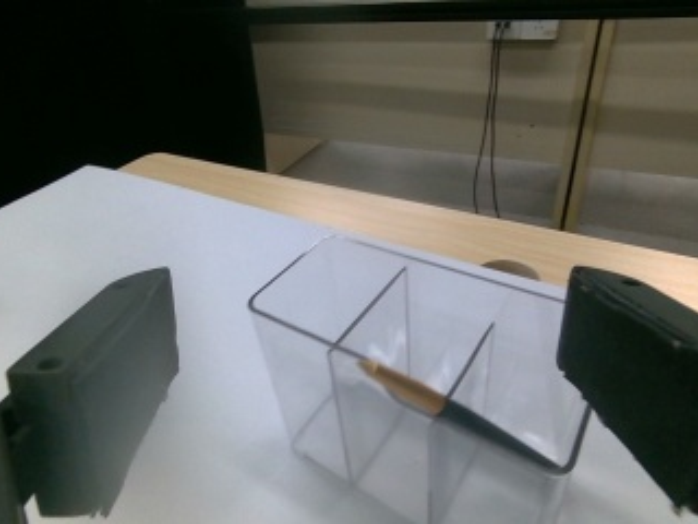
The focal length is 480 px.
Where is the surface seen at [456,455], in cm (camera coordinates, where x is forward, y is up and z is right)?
(16.4, -6.6, 3.7)

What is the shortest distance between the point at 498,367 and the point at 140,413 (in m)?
0.16

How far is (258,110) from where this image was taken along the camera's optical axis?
141.4cm

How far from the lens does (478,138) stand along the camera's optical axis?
4.935ft

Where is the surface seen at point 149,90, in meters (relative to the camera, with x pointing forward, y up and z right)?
(1.463, 0.542, -0.631)

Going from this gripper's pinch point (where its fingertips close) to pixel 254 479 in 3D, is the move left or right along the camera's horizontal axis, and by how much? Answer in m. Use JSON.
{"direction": "left", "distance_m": 0.052}

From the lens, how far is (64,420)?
60 millimetres

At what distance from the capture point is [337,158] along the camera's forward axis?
2159 millimetres

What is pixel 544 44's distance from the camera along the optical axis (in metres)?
1.26

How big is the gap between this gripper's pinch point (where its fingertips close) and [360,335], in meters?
0.09

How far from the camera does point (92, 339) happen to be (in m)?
0.07

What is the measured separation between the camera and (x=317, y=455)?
23.6 cm

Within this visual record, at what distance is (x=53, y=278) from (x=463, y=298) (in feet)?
1.22

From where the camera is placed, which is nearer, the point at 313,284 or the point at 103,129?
the point at 313,284

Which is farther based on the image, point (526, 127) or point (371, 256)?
point (526, 127)

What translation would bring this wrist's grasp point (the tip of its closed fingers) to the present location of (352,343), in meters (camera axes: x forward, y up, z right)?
(0.081, -0.027, -0.002)

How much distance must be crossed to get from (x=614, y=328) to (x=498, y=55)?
1428mm

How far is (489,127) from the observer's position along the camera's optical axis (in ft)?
4.80

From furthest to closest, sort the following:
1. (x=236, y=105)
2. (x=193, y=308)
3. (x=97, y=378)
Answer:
(x=236, y=105), (x=193, y=308), (x=97, y=378)

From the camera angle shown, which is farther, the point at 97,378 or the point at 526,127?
the point at 526,127

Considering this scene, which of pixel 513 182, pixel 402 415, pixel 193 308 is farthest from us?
pixel 513 182

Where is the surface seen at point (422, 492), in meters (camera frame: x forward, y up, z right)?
(0.195, -0.094, 0.030)

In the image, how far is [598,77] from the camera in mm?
1244

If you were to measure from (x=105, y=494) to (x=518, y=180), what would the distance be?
1.63m

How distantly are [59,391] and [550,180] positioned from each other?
162.0 centimetres

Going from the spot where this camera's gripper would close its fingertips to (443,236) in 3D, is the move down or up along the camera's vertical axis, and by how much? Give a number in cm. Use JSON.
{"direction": "up", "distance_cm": 2.9}

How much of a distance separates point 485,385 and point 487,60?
1340mm
